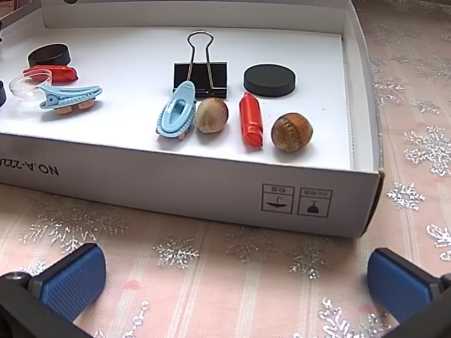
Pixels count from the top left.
Q: Which side of the image centre has room free of the shallow white cardboard tray at (134, 182), right or left?
A: right
Q: To have a horizontal scan of the image reach the binder clip at (201, 71) only after the black puck, should it begin at the right or left edge?
A: right
Q: Which side edge of the image is the black puck not nearer to than the blue clip at (176, 117), left or right?
A: left
